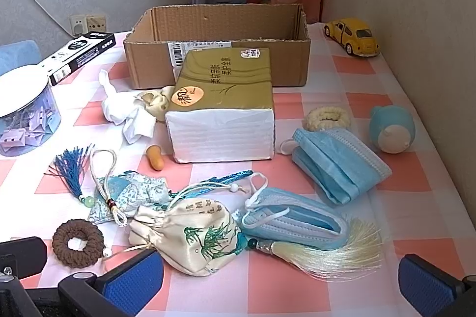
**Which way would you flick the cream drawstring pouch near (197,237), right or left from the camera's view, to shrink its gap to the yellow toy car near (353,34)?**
right

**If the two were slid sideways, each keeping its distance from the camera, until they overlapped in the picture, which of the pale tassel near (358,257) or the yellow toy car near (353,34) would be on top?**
the pale tassel

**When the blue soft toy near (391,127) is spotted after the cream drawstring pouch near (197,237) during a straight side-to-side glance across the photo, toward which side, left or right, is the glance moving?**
right

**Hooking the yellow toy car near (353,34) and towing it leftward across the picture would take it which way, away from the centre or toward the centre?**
toward the centre

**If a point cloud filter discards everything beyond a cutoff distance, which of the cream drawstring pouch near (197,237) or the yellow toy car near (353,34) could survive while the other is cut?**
the cream drawstring pouch

